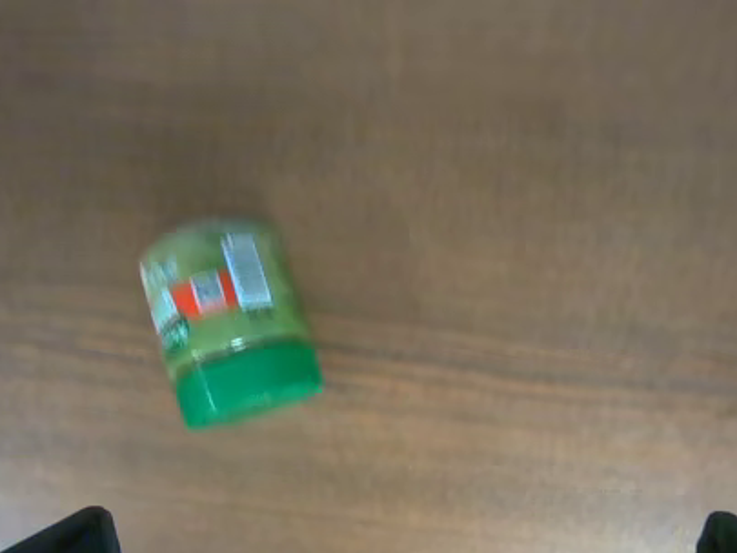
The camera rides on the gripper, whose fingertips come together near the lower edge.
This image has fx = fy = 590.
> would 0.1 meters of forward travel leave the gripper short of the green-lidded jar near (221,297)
yes
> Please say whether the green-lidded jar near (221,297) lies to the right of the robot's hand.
no
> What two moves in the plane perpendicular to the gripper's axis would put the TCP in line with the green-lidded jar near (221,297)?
0.080 meters to the left and 0.024 meters down
